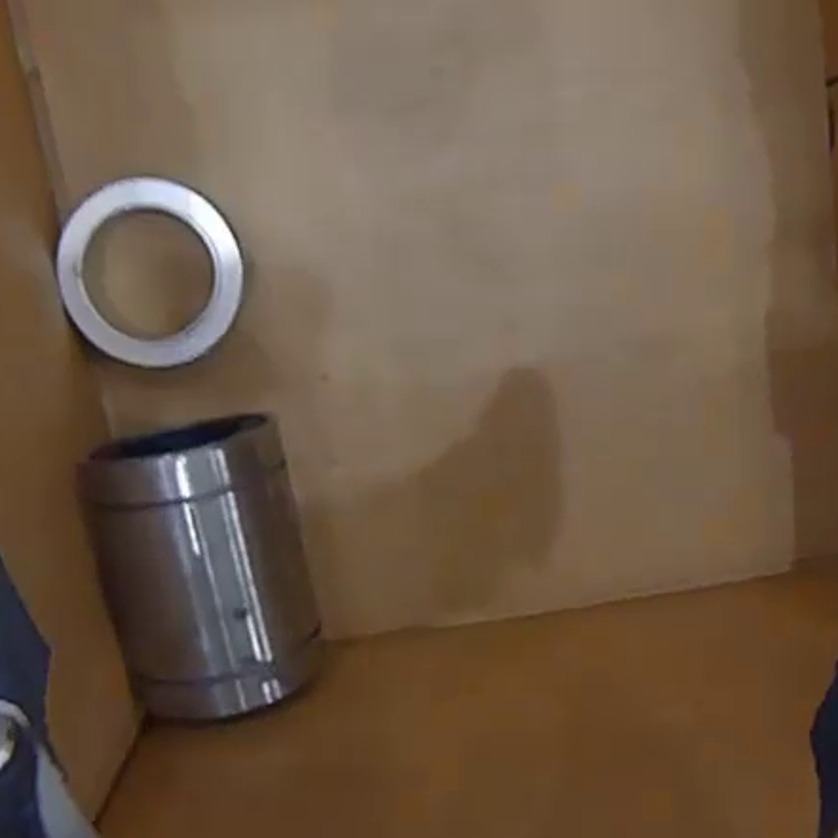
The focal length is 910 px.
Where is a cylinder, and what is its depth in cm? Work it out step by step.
Position in the image: (194, 525)
Opposite edges: (105, 592), (302, 550)
Apparent size = sqrt((302 - 105)^2 + (592 - 550)^2) = 201 px
True size: about 4.9 cm
Distance from the camera = focal length * true size / apparent size = 910 * 4.9 / 201 = 22.2 cm
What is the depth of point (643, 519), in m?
0.28
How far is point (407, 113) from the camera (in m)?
0.25
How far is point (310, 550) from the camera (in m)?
0.27
